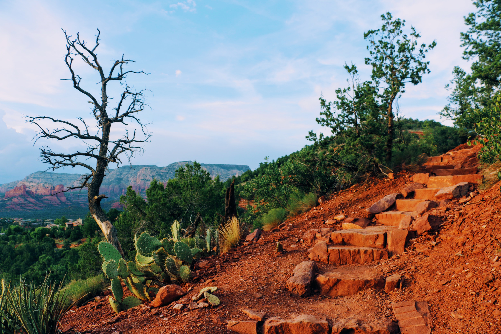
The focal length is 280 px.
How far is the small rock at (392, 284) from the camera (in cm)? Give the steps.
Opposite edges: (395, 274), (388, 293)
Actual span: about 29.6 cm
Apparent span = sqrt((395 - 388)^2 + (293 - 274)^2) = 20 px
Depth = focal length * actual span / apparent span = 280 * 29.6 / 20 = 414.4 cm
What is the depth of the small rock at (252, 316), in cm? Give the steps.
Opposite edges: (239, 309), (264, 315)
Actual span: about 31.8 cm
Apparent span = sqrt((264 - 239)^2 + (315 - 309)^2) = 26 px
Depth = focal length * actual span / apparent span = 280 * 31.8 / 26 = 342.5 cm
